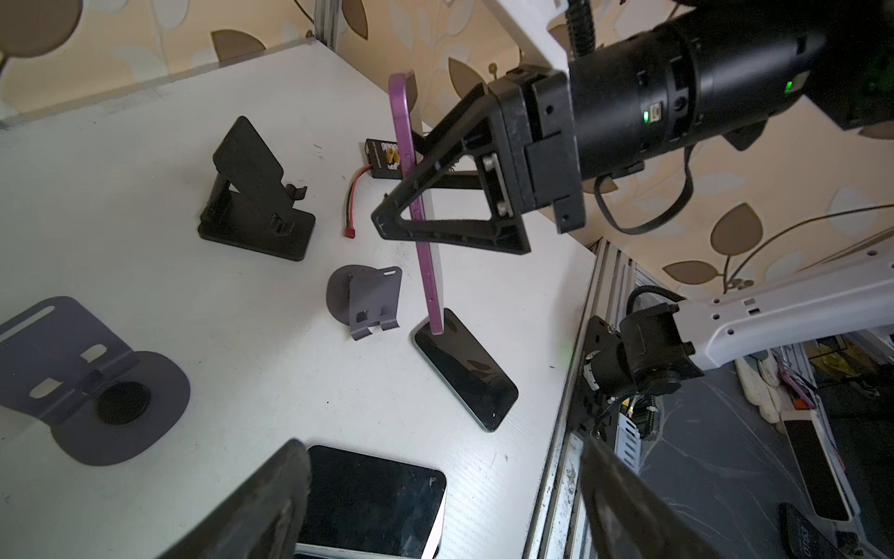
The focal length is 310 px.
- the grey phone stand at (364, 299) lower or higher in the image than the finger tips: higher
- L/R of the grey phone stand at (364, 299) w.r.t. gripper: left
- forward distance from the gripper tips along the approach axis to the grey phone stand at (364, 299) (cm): 23.4
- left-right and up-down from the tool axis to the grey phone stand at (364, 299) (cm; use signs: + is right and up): -8.6, -8.3
